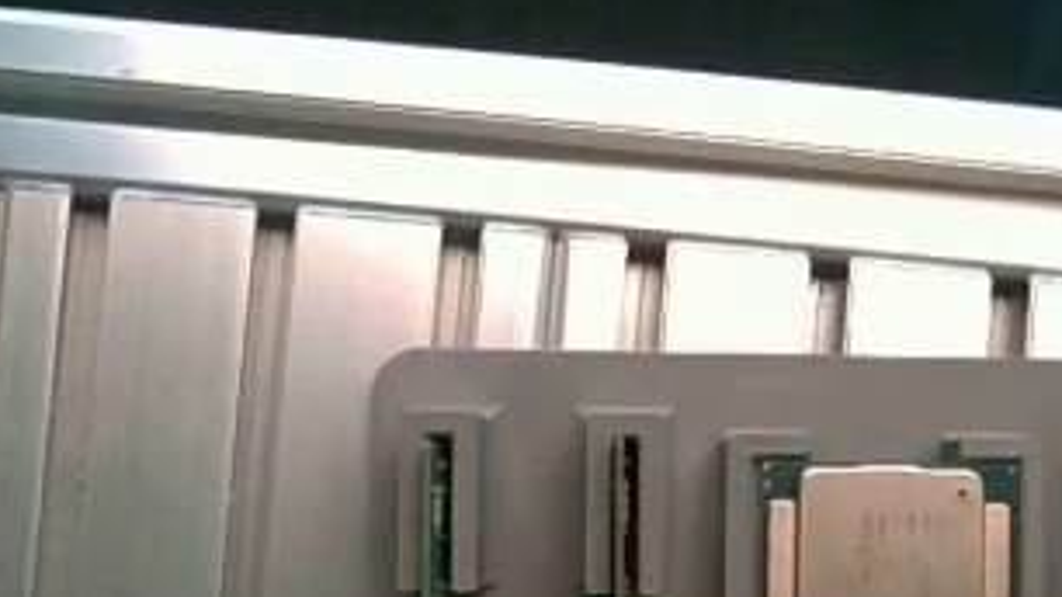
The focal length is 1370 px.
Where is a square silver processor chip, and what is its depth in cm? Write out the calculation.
Pixel: (890, 539)
Endpoints: (796, 574), (987, 574)
Size in the image = 987 - 796 = 191 px
True size: about 3.9 cm
Distance from the camera = focal length * true size / size in the image = 1370 * 3.9 / 191 = 28.0 cm
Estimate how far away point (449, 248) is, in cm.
29.8
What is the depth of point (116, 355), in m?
0.292
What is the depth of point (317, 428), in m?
0.292
